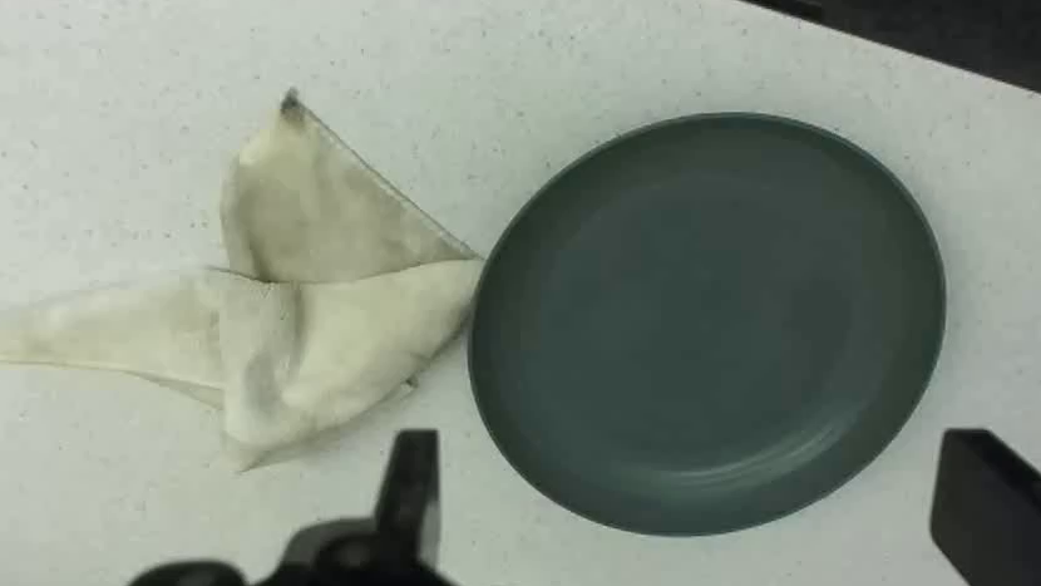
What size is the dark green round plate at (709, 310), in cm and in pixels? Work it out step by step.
Physical size ≈ 25.6 cm
Edge pixels: (473, 324), (943, 324)
Size in the image = 943 - 473 = 470 px
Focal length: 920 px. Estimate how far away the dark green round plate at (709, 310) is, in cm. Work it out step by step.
Depth = focal length * physical size / size in the image = 920 * 25.6 / 470 = 50.1 cm
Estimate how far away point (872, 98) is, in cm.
46.2
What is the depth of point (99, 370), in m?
0.524
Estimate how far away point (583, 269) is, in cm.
49.6
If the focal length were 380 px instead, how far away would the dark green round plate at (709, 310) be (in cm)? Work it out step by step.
Depth = focal length * physical size / size in the image = 380 * 25.6 / 470 = 20.7 cm
